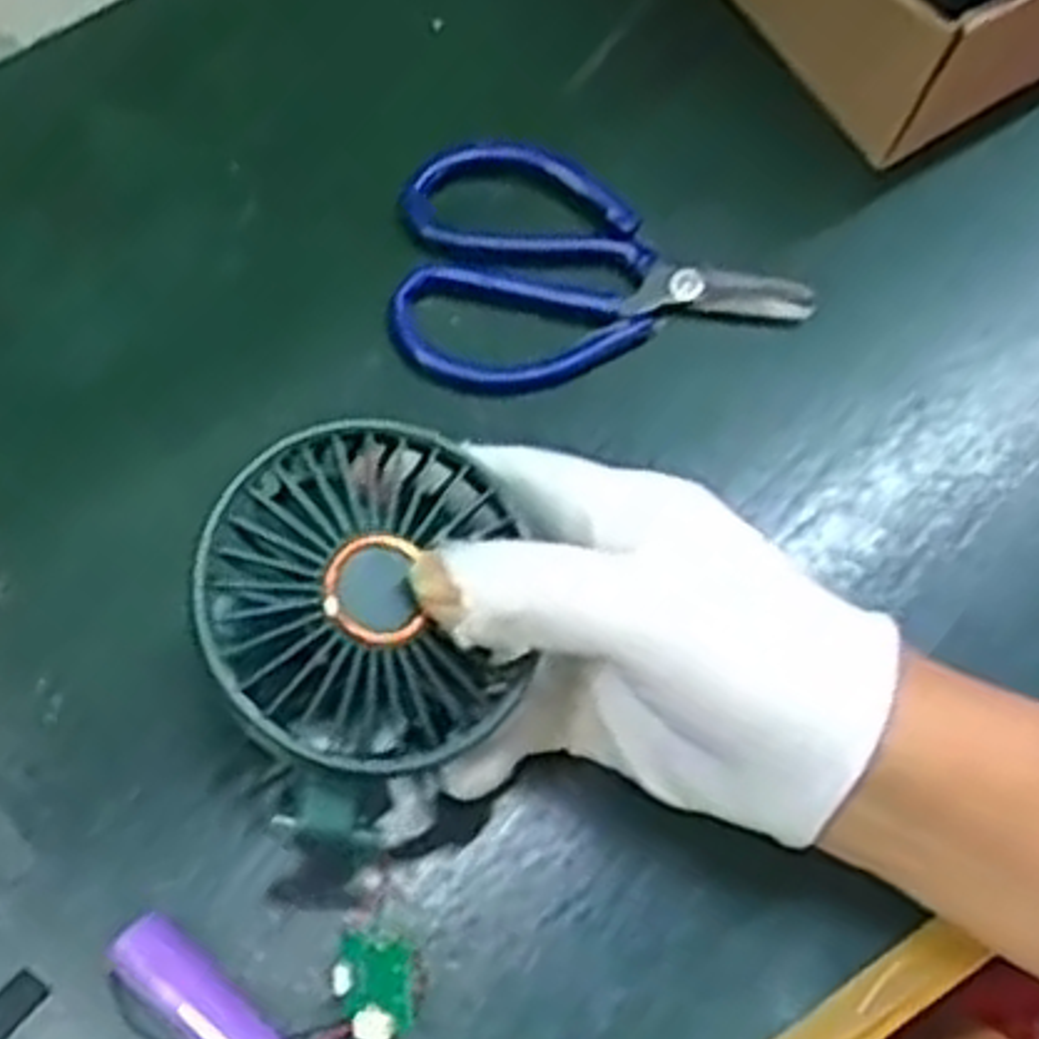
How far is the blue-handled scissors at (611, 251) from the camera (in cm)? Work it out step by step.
Edges: (411, 270), (816, 310)
True span across the line of sight ≈ 12.7 cm
Span in the image = sqrt((816 - 411)^2 + (310 - 270)^2) = 407 px
Focal length ≈ 1510 px
Distance from the camera = focal length * true span / span in the image = 1510 * 12.7 / 407 = 47.1 cm
